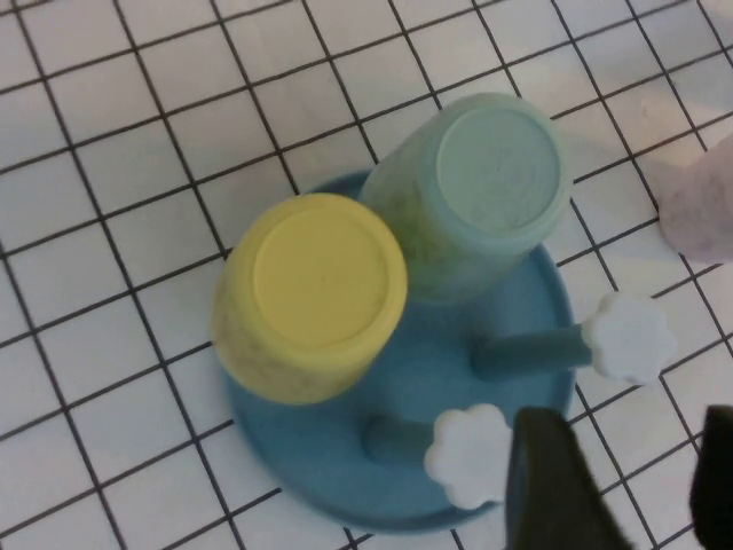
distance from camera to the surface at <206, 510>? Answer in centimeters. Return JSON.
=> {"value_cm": 34.5}
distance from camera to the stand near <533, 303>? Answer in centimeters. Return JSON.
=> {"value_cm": 38.6}
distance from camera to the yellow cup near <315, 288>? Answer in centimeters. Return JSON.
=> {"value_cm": 22.6}
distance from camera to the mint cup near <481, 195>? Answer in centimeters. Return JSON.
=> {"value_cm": 23.5}
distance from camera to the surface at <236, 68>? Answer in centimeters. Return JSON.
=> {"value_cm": 39.5}
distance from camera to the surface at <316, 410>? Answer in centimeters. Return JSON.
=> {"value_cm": 35.8}
